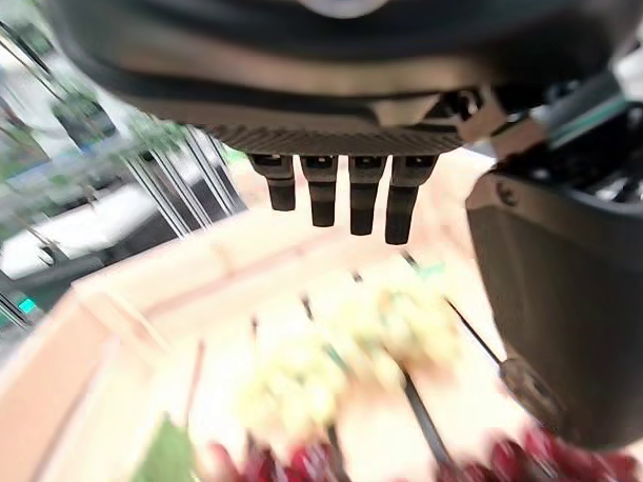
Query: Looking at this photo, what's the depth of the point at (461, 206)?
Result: 29.9 cm.
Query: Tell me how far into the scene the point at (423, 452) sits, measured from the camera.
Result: 19.9 cm.
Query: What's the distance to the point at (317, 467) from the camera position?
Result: 20.2 cm.
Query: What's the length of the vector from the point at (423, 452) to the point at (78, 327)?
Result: 32.8 cm.
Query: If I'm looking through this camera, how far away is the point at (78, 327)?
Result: 31.9 cm.
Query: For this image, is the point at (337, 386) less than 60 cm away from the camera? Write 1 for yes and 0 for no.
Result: 1
